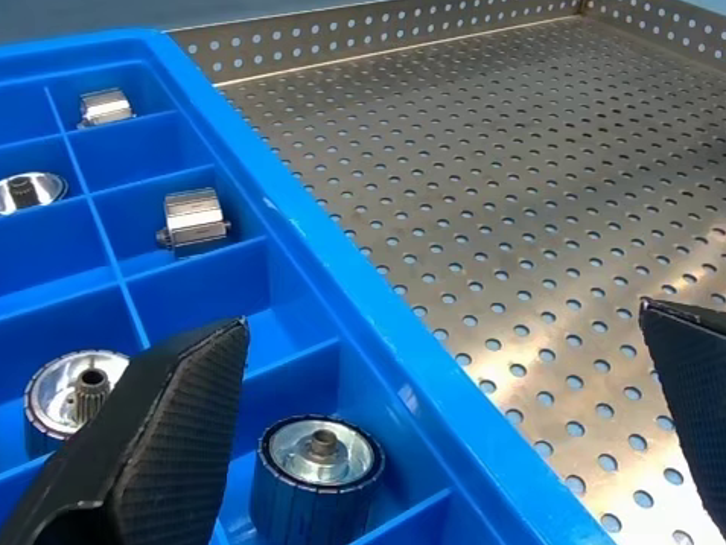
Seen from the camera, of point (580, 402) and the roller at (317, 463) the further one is point (580, 402).
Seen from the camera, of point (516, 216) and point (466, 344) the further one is point (516, 216).
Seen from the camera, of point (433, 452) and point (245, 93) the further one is point (245, 93).
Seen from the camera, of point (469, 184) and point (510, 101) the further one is point (510, 101).
